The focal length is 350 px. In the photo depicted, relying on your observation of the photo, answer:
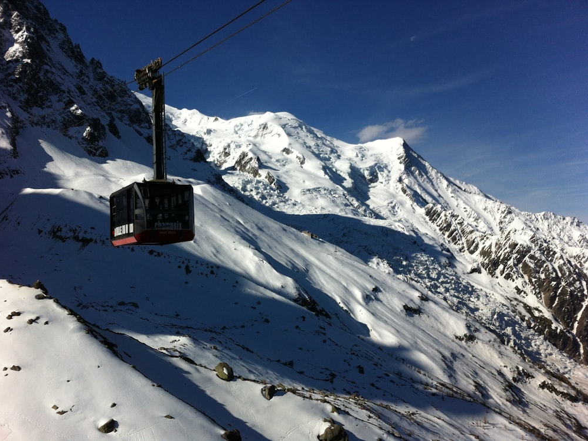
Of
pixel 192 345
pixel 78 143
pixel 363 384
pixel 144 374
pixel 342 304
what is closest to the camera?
pixel 144 374

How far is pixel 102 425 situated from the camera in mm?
9701

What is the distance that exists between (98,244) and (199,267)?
9839mm

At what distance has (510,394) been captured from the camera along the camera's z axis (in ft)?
168

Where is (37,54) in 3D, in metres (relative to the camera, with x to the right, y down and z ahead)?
(-53.86, -34.81, 74.13)

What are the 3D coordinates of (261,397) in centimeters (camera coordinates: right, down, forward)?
(-134, 723, 1446)

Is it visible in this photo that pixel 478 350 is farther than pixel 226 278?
Yes

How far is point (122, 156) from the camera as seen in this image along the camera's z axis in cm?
7481

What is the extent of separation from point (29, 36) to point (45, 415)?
91276 mm

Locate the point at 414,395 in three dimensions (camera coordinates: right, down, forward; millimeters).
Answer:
(9440, 13744, 27747)

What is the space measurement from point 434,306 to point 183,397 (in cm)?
6010

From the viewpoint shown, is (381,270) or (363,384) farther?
(381,270)

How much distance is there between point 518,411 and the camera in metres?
46.9

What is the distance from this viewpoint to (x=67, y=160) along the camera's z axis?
63.0 m

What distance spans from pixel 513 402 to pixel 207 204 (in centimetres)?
5307

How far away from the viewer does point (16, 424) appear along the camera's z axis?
9.26 metres

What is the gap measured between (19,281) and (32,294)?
1348cm

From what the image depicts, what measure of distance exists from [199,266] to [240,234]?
15594 mm

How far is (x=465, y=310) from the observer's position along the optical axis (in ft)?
260

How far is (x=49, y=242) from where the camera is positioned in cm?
3312

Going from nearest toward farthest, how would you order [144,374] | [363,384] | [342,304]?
[144,374] < [363,384] < [342,304]

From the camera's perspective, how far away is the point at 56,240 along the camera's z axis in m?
33.5

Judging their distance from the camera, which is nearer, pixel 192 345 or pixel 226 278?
pixel 192 345
